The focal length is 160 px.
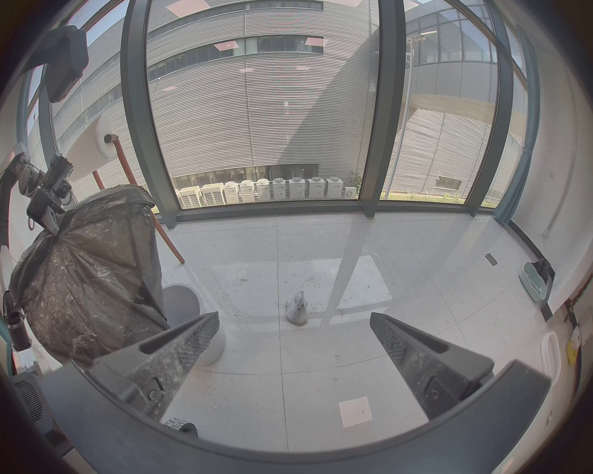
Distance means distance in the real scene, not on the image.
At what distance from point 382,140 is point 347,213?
0.547 metres

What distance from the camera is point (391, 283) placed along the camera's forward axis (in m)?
0.689

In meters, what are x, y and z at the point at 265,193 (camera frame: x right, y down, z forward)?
(-0.218, -0.313, 1.103)

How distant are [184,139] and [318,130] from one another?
2.803 feet

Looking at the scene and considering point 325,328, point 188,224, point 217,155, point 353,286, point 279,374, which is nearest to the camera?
point 279,374

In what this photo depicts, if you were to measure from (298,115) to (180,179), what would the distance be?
90.5 centimetres

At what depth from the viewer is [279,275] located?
74.4 cm

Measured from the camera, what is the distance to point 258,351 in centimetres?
48.9

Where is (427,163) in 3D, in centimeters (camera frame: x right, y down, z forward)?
(108.8, -61.7, 100.4)

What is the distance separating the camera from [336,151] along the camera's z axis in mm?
963

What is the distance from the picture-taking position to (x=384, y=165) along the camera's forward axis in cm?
87.0

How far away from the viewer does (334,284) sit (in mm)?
702

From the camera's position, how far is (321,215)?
3.660 feet

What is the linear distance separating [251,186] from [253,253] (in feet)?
1.614

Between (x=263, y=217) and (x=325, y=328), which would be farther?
(x=263, y=217)

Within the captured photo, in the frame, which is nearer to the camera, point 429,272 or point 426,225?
point 429,272

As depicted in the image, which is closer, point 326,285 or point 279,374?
point 279,374

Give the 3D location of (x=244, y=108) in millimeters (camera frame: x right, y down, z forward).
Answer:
(-299, -751, 742)

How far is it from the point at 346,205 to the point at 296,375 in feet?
3.495

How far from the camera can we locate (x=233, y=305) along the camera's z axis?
2.032 feet

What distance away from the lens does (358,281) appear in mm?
711

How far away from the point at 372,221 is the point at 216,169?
3.704 ft

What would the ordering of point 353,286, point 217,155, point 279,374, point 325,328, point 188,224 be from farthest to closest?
1. point 188,224
2. point 217,155
3. point 353,286
4. point 325,328
5. point 279,374
